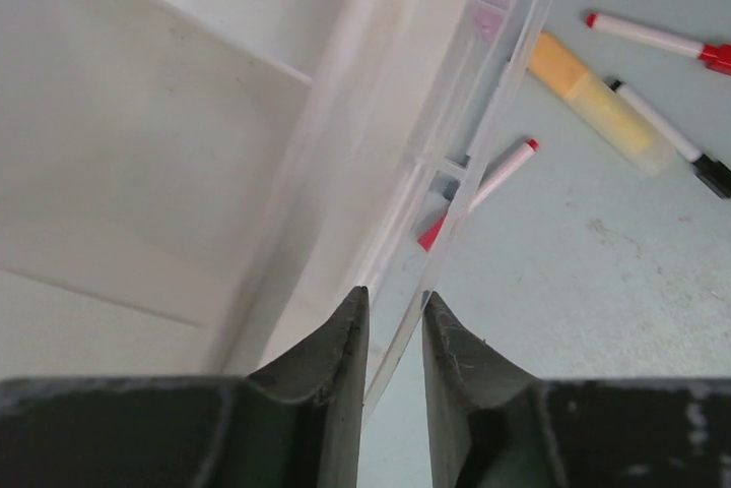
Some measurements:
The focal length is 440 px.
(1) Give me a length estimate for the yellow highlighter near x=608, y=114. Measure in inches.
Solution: 4.5 inches
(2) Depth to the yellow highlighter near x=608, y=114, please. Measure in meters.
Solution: 0.276 meters
